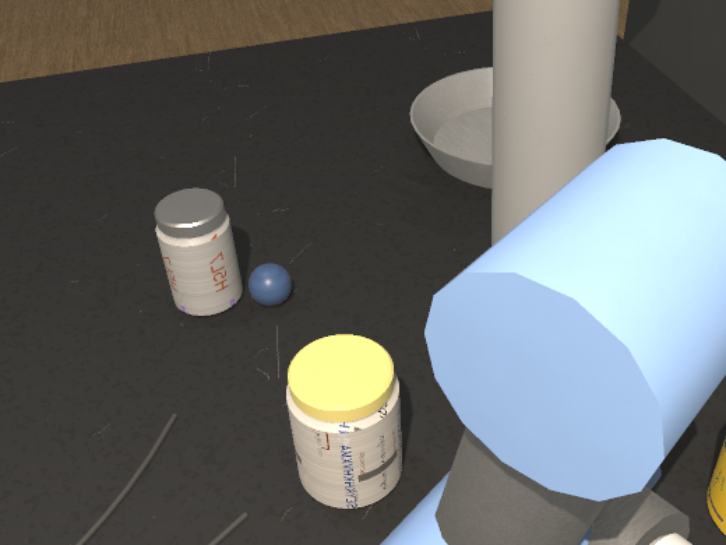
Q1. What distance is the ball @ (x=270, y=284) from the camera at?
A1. 76.7 centimeters

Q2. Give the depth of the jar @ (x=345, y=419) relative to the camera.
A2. 54.9 centimeters

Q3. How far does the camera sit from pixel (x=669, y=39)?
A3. 128.2 centimeters

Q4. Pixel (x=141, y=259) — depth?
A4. 86.3 centimeters

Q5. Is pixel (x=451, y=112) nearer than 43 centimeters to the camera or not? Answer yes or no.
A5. no

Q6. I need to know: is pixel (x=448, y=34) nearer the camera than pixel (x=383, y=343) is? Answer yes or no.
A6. no

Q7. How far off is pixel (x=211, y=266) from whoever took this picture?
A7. 74.8 centimeters

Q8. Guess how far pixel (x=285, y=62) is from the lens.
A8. 121.0 centimeters

